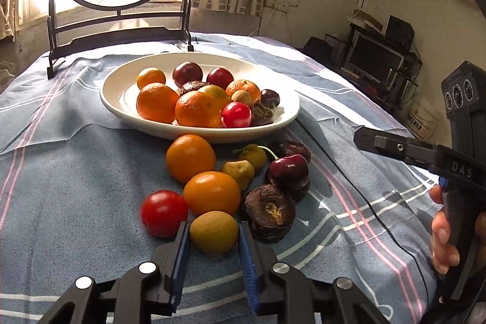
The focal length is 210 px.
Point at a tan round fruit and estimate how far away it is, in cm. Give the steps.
Position in the image: (214, 232)
Edge pixels: (213, 211), (213, 254)
Apparent size = 254 - 211 = 43 px
Real size ≈ 2.4 cm
Distance = focal length · real size / apparent size = 210 · 2.4 / 43 = 11.7 cm
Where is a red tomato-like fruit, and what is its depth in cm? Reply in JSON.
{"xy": [163, 210], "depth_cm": 12.3}
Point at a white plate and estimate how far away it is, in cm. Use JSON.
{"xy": [119, 91], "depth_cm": 23.9}
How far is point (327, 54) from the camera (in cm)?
105.4
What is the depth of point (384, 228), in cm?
15.4
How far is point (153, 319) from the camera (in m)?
0.094
